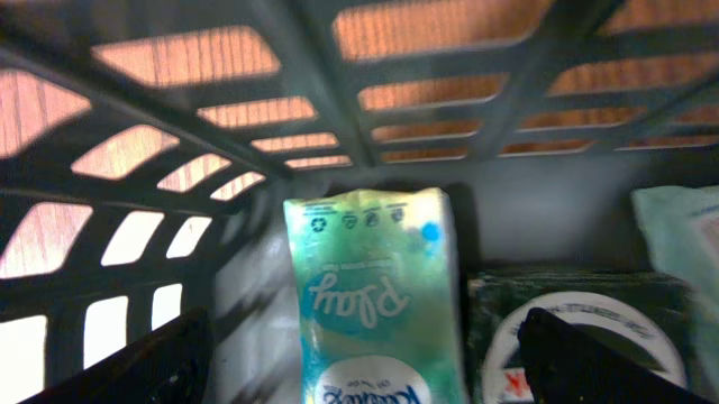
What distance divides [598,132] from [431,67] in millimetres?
67

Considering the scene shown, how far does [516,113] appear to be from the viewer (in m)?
0.085

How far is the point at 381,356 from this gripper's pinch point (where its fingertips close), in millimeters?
19

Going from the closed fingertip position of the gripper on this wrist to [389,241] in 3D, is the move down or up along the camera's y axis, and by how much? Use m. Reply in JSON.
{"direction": "up", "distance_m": 0.022}

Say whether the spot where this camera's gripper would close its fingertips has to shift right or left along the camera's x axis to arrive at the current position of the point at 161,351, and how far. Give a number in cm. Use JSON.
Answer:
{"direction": "left", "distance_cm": 4.2}

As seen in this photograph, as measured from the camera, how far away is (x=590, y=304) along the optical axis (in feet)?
0.363

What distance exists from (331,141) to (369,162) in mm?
27

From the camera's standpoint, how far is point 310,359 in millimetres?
112

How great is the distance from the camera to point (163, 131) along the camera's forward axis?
76 millimetres

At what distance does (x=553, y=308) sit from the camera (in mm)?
112

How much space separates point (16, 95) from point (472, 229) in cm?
23.8

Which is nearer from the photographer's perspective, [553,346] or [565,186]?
[553,346]

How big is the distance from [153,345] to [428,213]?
0.252 feet

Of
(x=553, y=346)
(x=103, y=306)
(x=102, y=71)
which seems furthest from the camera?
(x=103, y=306)

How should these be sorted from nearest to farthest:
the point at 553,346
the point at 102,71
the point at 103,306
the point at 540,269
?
the point at 102,71 → the point at 553,346 → the point at 103,306 → the point at 540,269

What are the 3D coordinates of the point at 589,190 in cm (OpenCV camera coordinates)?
(8.0, -0.4, 12.7)

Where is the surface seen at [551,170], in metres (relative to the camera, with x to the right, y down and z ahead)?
(0.066, -0.012, 0.127)

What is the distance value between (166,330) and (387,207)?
6.5cm

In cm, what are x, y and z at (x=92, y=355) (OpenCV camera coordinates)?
(-7.3, 4.1, 9.7)

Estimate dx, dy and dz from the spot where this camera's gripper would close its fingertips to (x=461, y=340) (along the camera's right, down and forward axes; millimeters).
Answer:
(32, 9, 18)

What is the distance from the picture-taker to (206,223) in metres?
0.130

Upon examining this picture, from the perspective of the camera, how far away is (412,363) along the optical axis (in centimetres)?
10.8

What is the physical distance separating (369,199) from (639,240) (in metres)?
0.095

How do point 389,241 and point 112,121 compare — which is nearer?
point 112,121

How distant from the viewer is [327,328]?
11.0 centimetres

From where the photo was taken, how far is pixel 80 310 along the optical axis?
0.093m

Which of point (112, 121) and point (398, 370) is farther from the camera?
point (398, 370)
